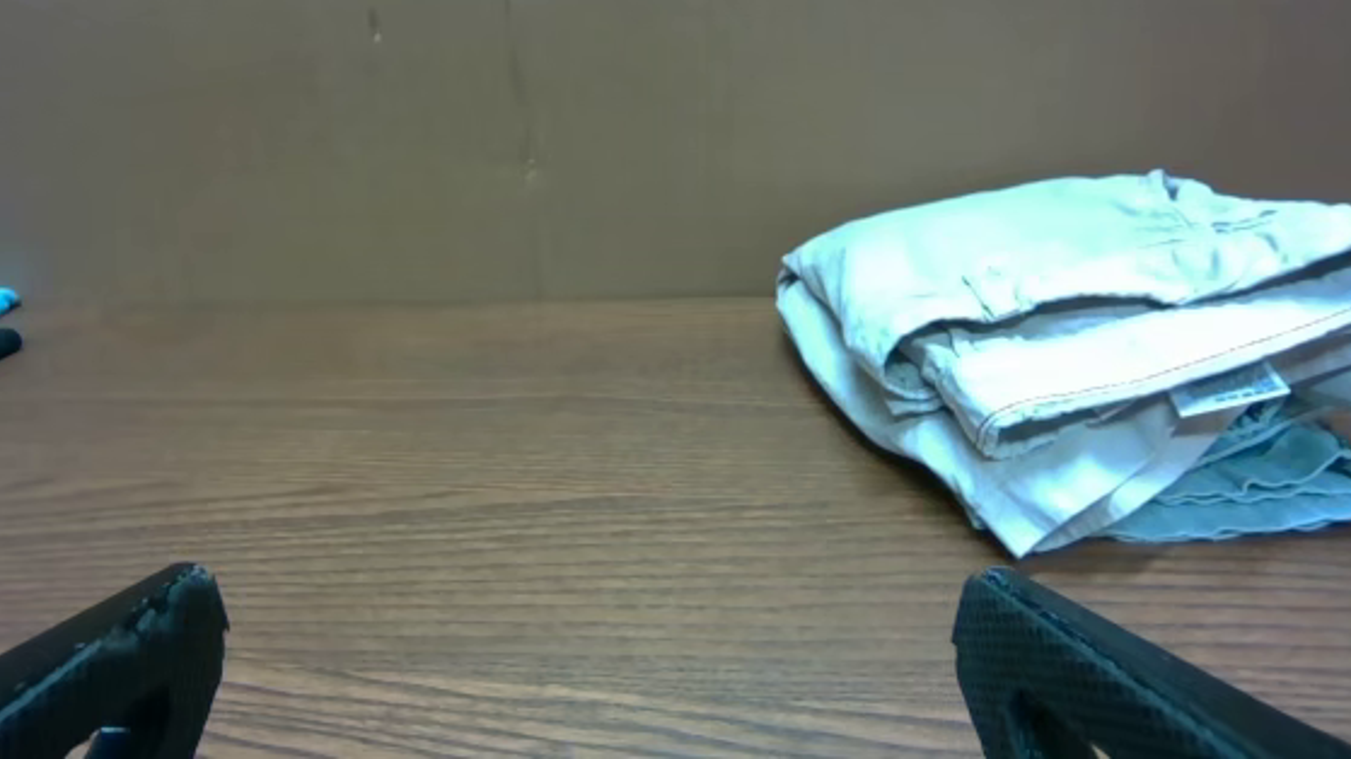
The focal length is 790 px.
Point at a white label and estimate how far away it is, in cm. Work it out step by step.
Position in the image: (1253, 383)
Opposite edges: (1174, 401), (1280, 377)
Apparent size = sqrt((1280 - 1174)^2 + (401 - 377)^2) = 109 px
True size: about 4.2 cm
Distance from the camera = focal length * true size / apparent size = 790 * 4.2 / 109 = 30.4 cm
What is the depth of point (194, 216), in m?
0.660
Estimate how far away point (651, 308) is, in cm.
62.3
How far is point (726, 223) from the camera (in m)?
0.603
